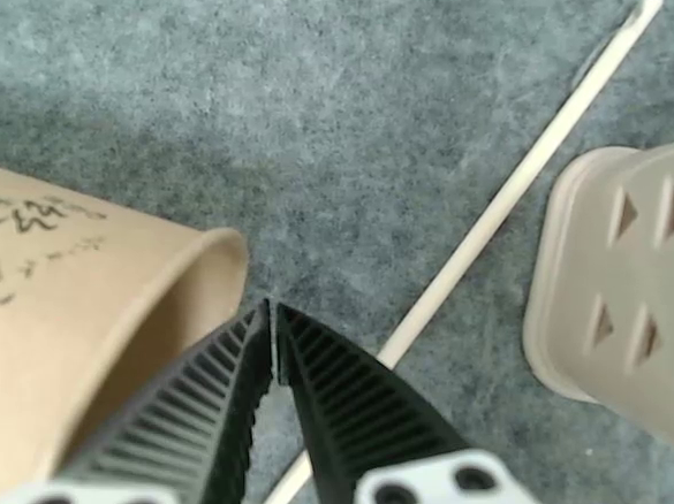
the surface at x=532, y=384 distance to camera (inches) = 6.3
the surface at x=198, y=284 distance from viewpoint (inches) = 5.5
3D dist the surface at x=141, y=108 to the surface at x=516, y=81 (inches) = 4.2
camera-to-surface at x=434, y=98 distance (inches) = 5.9
